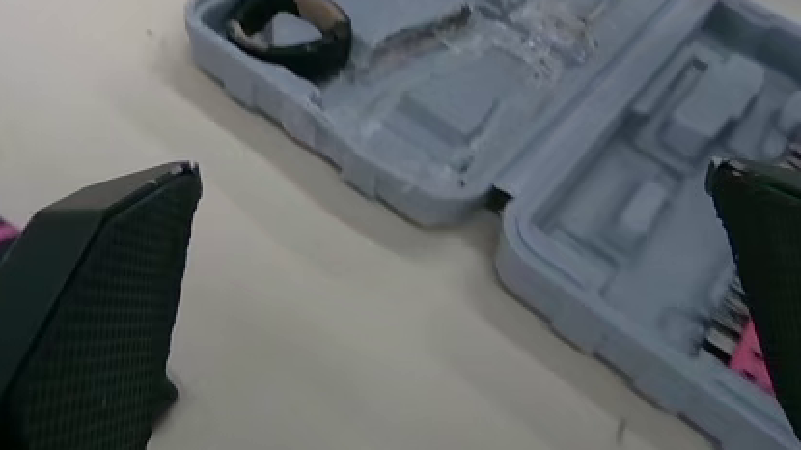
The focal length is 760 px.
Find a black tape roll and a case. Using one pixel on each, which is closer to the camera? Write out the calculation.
Black tape roll: pixel (319, 58), depth: about 25.5 cm
Case: pixel (535, 72), depth: about 28.9 cm
Depths: 25.5 < 28.9
Answer: black tape roll
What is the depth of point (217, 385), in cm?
18.5
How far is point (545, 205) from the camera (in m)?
0.226
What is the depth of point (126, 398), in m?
0.078
